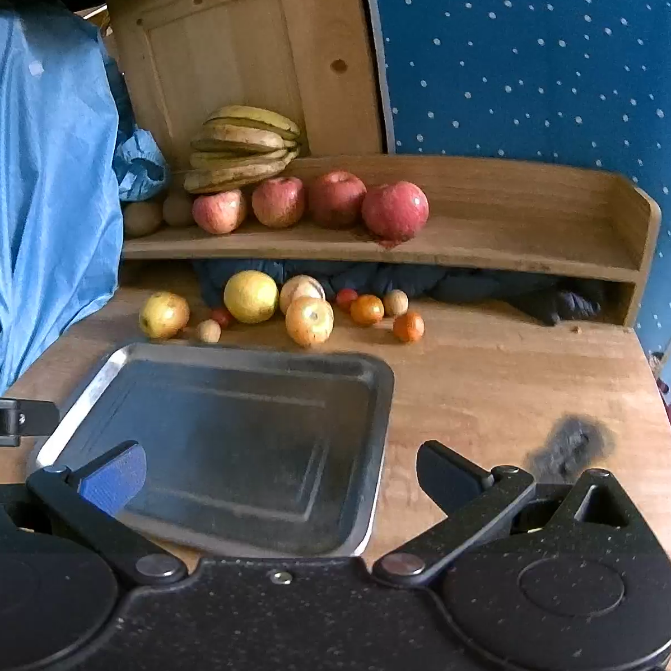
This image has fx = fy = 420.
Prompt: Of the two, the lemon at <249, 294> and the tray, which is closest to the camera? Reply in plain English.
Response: The closer one is the tray.

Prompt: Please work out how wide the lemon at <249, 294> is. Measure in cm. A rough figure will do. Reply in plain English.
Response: I'd say 6 cm.

